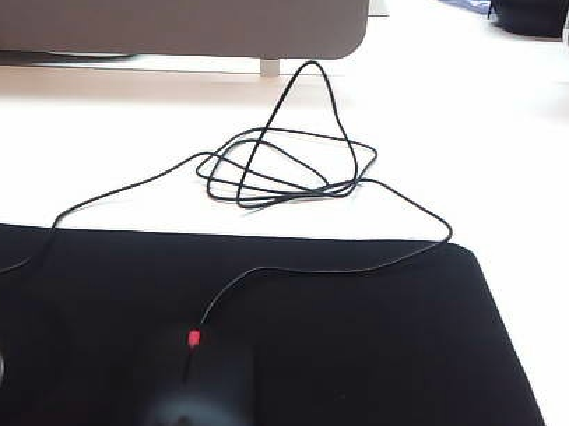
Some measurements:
* **3D dist pixel (199, 213) to pixel (7, 49):** 16.0in
* **larger camera distance pixel (429, 84) or pixel (406, 240):** pixel (429, 84)
* **straight-line distance pixel (429, 84) to pixel (414, 395):** 17.7in
* **estimated depth of pixel (414, 395):** 12.1in
* **pixel (7, 49) distance from viewpoint:** 27.7in
* **nearer the camera, pixel (199, 213) or pixel (527, 126):** pixel (199, 213)
* **measured distance pixel (406, 240) to pixel (527, 126):** 9.6in
* **pixel (353, 157) z-depth:** 21.0in
